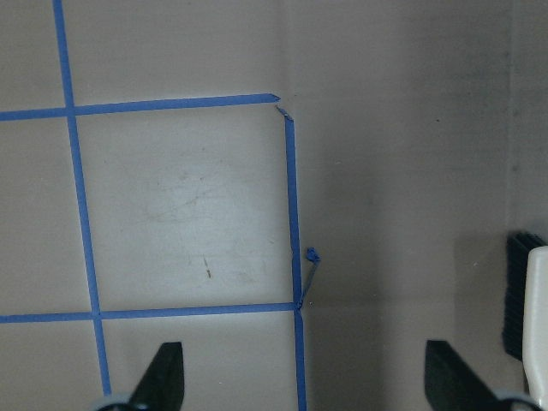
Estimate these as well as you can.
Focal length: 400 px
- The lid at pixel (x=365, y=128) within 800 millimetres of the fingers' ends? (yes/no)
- Lid not visible.
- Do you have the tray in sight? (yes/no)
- No.
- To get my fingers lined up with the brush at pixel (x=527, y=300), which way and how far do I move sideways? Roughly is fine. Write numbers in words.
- Two hundred forty-one millimetres right.
